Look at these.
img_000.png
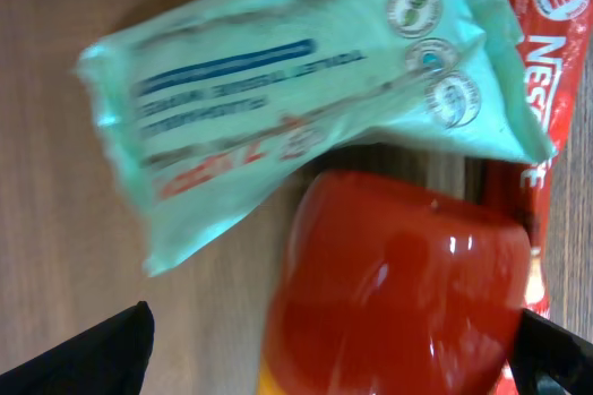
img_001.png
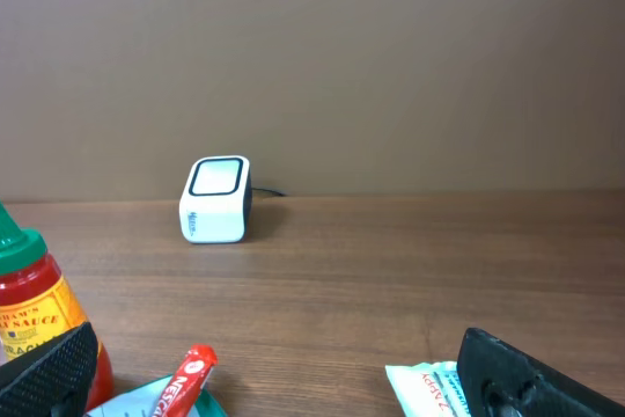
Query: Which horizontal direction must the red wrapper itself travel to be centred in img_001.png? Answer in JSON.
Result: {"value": "right"}
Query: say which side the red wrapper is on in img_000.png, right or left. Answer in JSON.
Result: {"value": "right"}
